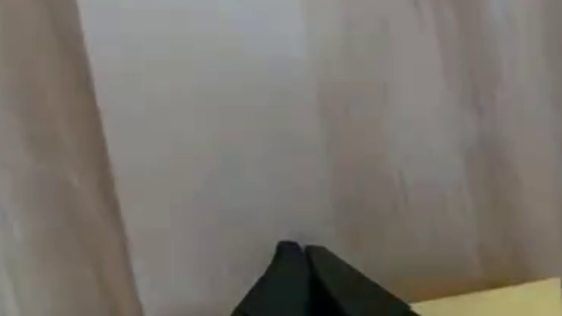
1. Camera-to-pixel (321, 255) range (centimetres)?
Its depth is about 9.8 centimetres.
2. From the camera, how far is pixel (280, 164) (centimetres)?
10.5 centimetres from the camera.
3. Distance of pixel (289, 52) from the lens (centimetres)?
That's 10.3 centimetres.
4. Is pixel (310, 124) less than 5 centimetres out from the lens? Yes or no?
no
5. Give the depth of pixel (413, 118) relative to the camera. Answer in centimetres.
The camera is 10.4 centimetres from pixel (413, 118).
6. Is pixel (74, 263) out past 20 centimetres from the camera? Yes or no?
no
